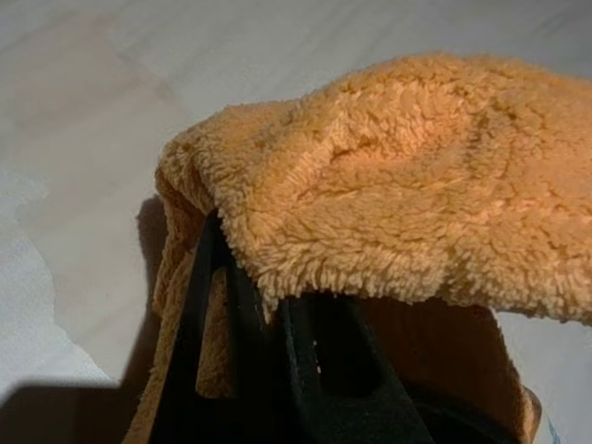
what depth is the point at [300, 350] at
(in centimeters)
Answer: 8.9
distance from camera to the point at [96, 13]? (in centimeters)
Answer: 21.5
which of the spot at [445, 199] and the point at [53, 394] does the camera see from farther away
Answer: point at [53, 394]
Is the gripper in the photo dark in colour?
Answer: Yes, the gripper is black.
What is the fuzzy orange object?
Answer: A towel or cloth.
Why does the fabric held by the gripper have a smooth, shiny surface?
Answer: It is fluffy, not smooth and shiny.
